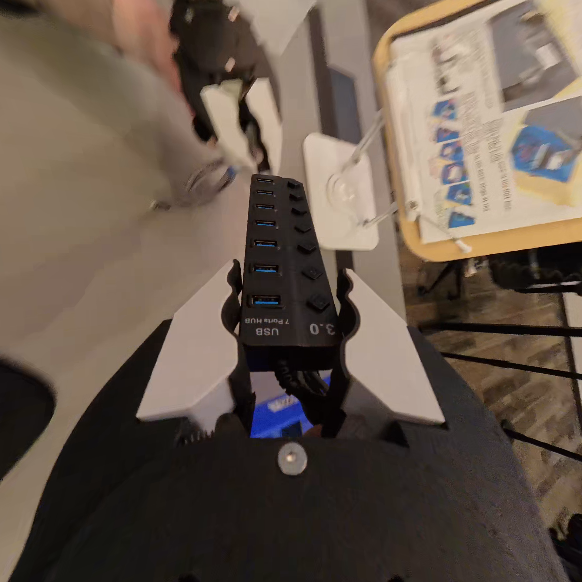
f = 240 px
**What is the depth value of the spot at 212,81, in millimeters?**
226 millimeters

**Does the spot at 267,132 lie farther from the camera than the spot at 439,398?**
yes

**What's the distance from my viewpoint to the spot at 203,65, in millimeters?**
213 millimeters

